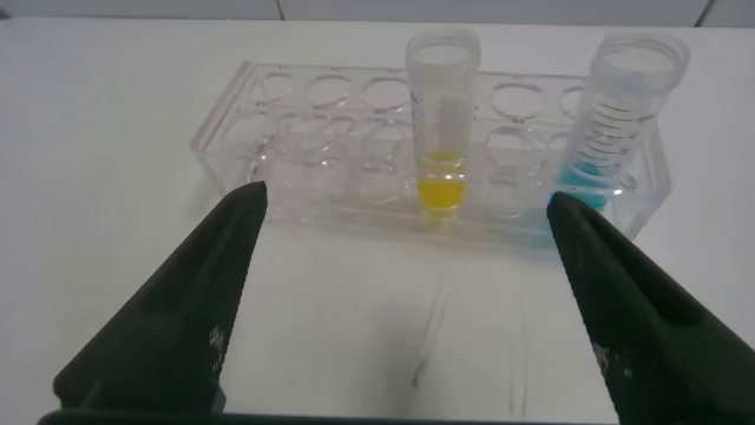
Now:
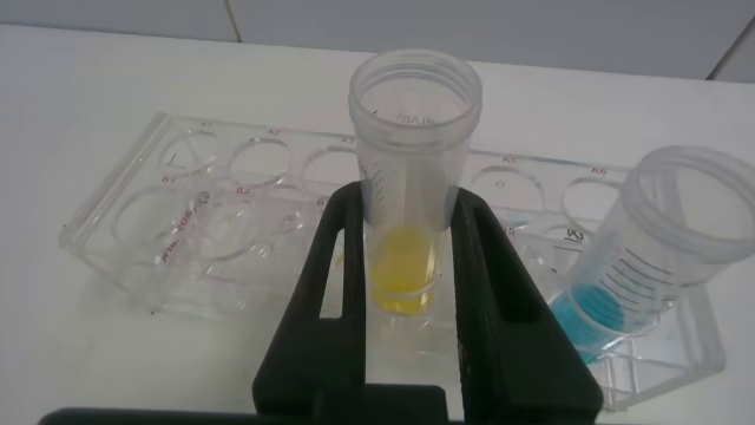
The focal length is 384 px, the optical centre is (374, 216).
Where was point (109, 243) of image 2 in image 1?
[217, 147]
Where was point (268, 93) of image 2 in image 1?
[328, 40]
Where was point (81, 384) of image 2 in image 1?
hidden
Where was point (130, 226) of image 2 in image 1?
[231, 135]
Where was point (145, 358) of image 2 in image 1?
hidden
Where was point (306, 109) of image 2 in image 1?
[360, 52]
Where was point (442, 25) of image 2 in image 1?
out of view
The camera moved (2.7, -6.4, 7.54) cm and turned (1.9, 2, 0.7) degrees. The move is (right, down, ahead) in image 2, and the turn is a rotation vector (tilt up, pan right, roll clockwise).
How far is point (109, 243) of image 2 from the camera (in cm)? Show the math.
Same point in image 1: (217, 147)
Lens distortion: small
With the camera's turn undone = (217, 147) rotated by (-1.9, -2, -0.7) degrees = (201, 161)
Shift in x = 201 − 109 = 92 px
Pixels from centre = 201 − 374 = -173 px
Depth = (focal length × move right − pixels from centre × move ahead) ÷ shift = (384 × 2.7 − (-173) × 7.54) ÷ 92 = (1036.8 − (-1304.42)) ÷ 92 = 2341.22 ÷ 92 = 25.4 cm
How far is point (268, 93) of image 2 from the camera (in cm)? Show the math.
Same point in image 1: (328, 40)
Lens distortion: small
With the camera's turn undone = (328, 40) rotated by (-1.9, -2, -0.7) degrees = (313, 55)
Shift in x = 313 − 268 = 45 px
Pixels from centre = 313 − 374 = -61 px
Depth = (focal length × move right − pixels from centre × move ahead) ÷ shift = (384 × 2.7 − (-61) × 7.54) ÷ 45 = (1036.8 − (-459.94)) ÷ 45 = 1496.74 ÷ 45 = 33.3 cm
